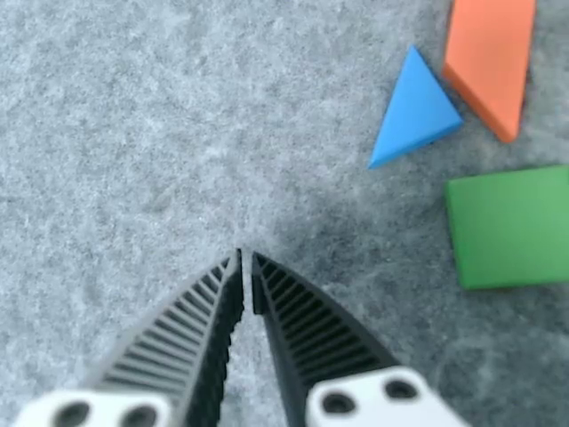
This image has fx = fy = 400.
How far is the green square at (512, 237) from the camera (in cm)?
10.9
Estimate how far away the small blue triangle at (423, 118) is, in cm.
12.4
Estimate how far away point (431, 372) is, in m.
0.125
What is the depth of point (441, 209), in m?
0.130
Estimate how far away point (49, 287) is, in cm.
16.3
